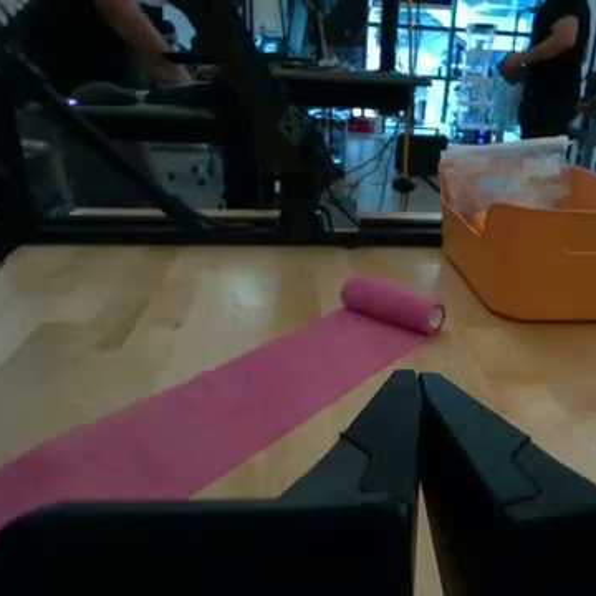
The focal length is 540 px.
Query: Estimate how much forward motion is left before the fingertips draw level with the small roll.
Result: 37.7 cm more.
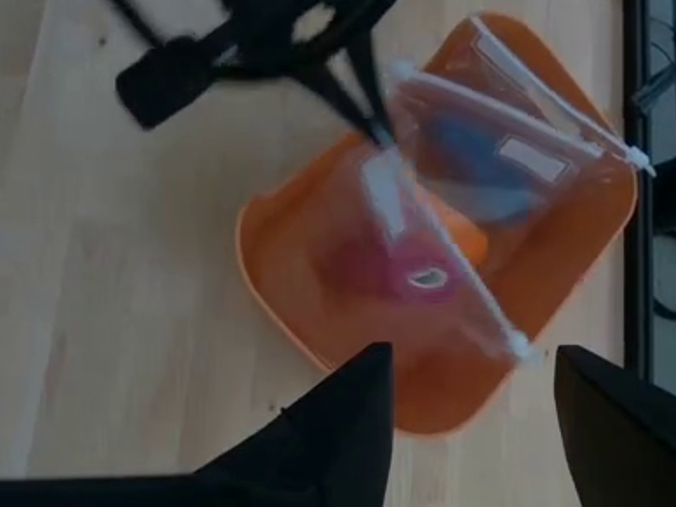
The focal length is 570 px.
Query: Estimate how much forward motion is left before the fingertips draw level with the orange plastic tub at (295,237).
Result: 30.9 cm more.
